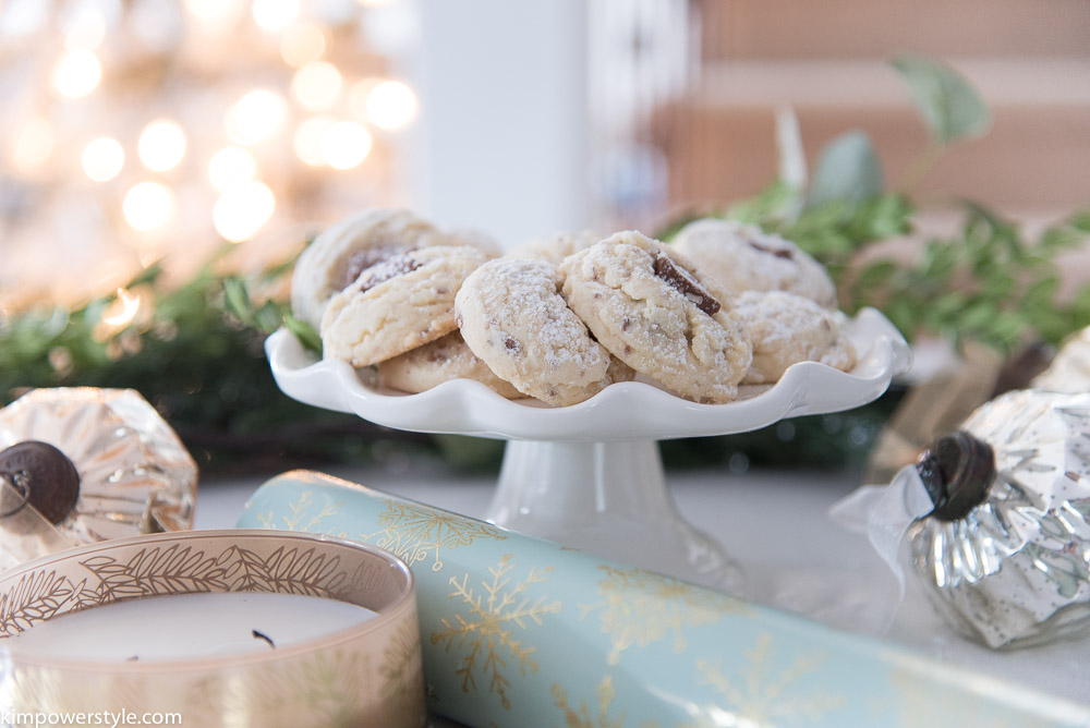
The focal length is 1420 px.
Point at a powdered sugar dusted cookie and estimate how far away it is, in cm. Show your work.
Pixel: (658, 316)
Edges: (576, 253), (739, 379)
Apparent span = sqrt((739 - 576)**2 + (379 - 253)**2) = 206 px
True span ~ 6.8 cm
Distance = focal length * true span / apparent span = 1420 * 6.8 / 206 = 46.9 cm
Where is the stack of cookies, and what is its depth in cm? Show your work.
Pixel: (567, 310)
Edges: (292, 296), (842, 318)
Apparent span = sqrt((842 - 292)**2 + (318 - 296)**2) = 550 px
True span ~ 18.5 cm
Distance = focal length * true span / apparent span = 1420 * 18.5 / 550 = 47.8 cm
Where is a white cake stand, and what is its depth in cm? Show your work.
Pixel: (601, 444)
Edges: (278, 383), (906, 369)
Apparent span = sqrt((906 - 278)**2 + (383 - 369)**2) = 628 px
True span ~ 23.0 cm
Distance = focal length * true span / apparent span = 1420 * 23.0 / 628 = 52.0 cm
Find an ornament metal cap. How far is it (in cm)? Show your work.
Pixel: (957, 474)
Edges: (943, 520), (968, 433)
Apparent span = sqrt((968 - 943)**2 + (520 - 433)**2) = 91 px
True span ~ 3.2 cm
Distance = focal length * true span / apparent span = 1420 * 3.2 / 91 = 49.9 cm
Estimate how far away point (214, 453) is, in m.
0.710
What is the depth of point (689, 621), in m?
0.402
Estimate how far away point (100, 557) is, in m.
0.430
